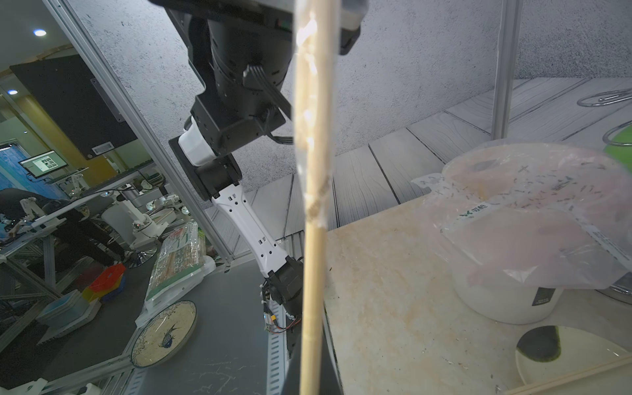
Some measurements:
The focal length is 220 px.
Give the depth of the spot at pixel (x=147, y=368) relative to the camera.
About 545 mm from the camera.

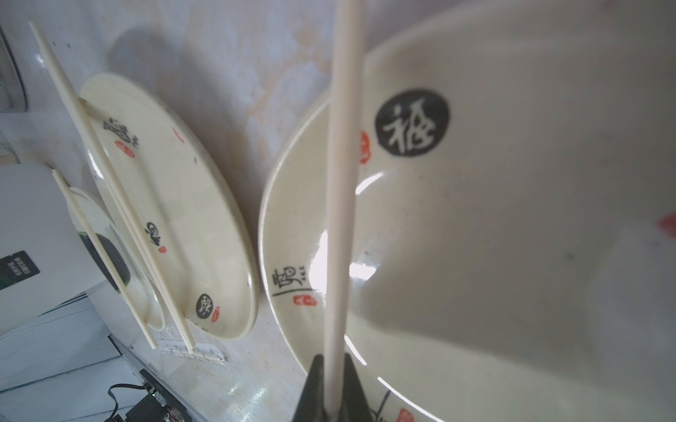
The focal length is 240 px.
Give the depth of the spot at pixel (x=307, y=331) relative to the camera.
About 119 mm from the camera.

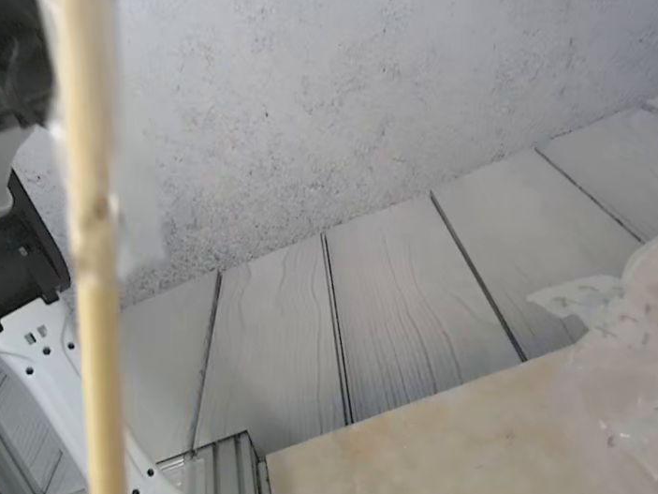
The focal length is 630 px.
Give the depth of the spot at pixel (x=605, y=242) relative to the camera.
About 782 mm from the camera.

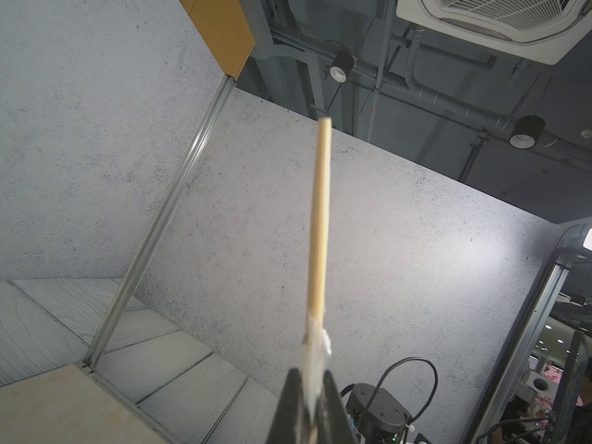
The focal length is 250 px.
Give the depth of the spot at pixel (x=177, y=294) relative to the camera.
About 778 mm from the camera.

